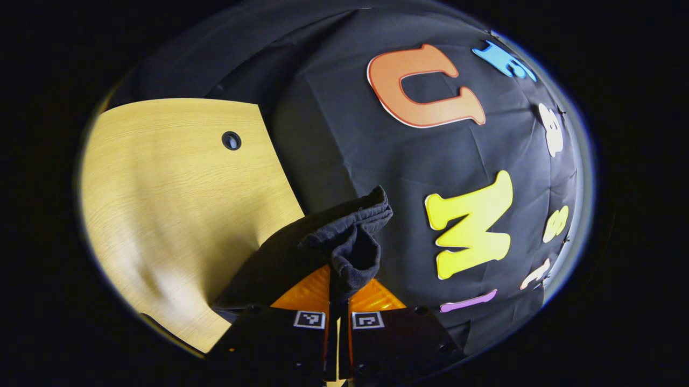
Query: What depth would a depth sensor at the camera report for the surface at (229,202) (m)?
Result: Approximately 0.258m
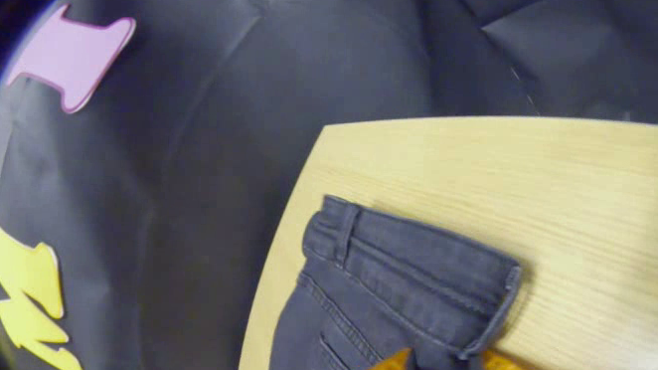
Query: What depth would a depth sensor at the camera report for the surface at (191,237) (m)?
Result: Approximately 0.450m
